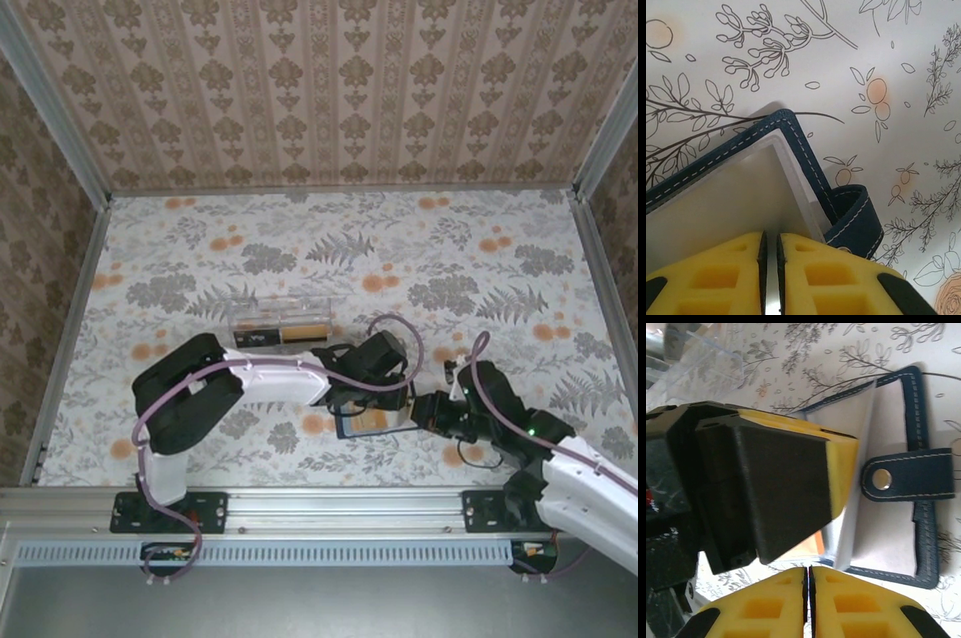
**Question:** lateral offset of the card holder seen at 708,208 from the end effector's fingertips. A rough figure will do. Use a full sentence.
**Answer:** The left/right gap between the gripper fingers and the card holder seen at 708,208 measures 2 cm to the left.

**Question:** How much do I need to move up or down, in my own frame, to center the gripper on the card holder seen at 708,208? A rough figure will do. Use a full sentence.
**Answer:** In the gripper frame, the vertical correction needed to align with the card holder seen at 708,208 is 1 cm up.

